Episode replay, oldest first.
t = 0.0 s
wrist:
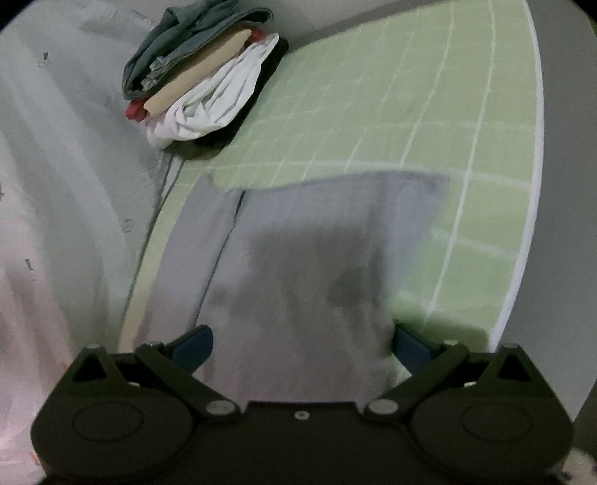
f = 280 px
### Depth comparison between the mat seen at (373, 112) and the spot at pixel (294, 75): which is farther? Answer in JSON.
{"result": "spot at pixel (294, 75)"}

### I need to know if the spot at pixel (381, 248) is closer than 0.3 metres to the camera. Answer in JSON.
{"result": true}

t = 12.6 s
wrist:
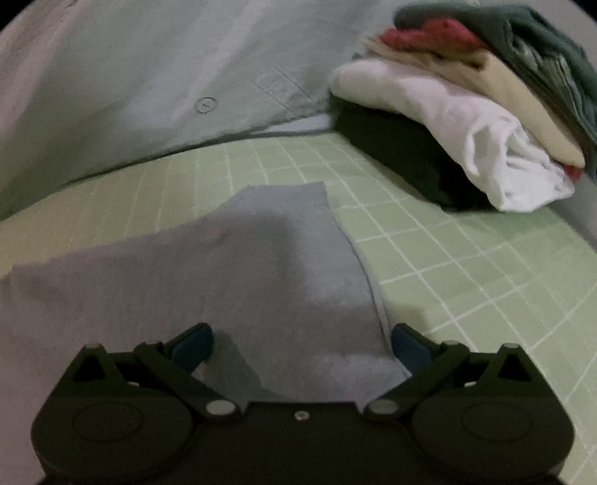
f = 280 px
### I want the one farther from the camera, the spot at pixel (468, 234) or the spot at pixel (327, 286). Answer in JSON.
{"result": "spot at pixel (468, 234)"}

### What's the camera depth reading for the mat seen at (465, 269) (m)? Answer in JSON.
{"result_m": 0.179}

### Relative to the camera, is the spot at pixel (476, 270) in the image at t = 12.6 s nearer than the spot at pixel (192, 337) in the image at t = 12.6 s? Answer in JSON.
{"result": false}

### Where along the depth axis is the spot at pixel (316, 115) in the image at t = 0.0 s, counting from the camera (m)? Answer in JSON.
{"result_m": 0.251}

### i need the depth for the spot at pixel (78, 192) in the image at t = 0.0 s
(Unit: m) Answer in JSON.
{"result_m": 0.421}

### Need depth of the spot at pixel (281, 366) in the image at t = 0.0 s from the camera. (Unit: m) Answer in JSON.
{"result_m": 0.183}

